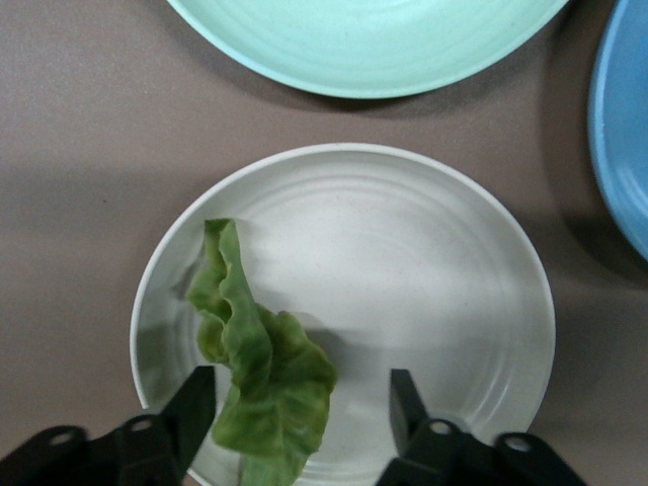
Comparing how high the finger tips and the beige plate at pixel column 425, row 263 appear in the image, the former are lower.
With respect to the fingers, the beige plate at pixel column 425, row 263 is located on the right.
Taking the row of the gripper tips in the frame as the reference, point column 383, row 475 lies below it.
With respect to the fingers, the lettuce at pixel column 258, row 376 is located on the left.
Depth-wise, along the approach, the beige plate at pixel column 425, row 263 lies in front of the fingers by 3.1 cm.
